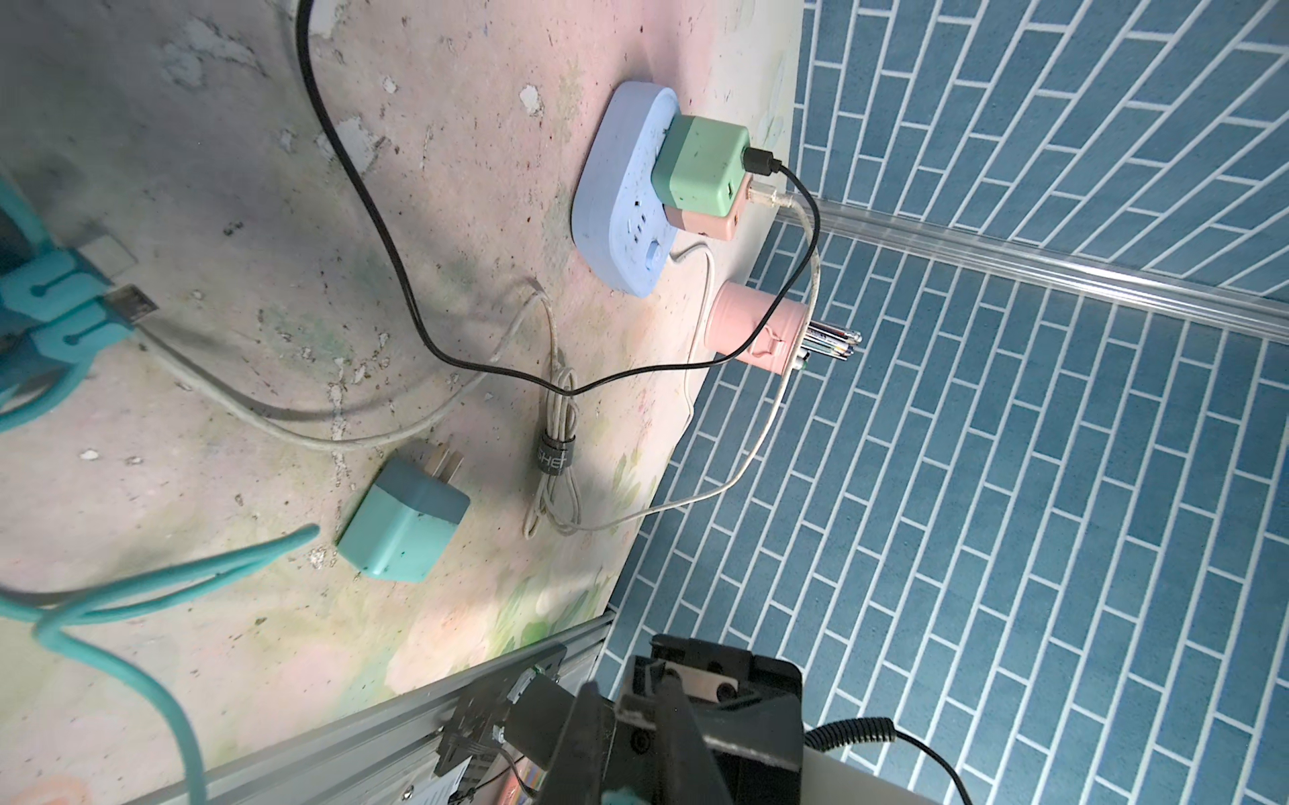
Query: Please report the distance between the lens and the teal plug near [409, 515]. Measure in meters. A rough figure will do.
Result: 0.20 m
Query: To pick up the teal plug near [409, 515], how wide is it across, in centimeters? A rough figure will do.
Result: 4 cm
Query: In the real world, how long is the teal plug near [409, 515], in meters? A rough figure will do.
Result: 0.07 m
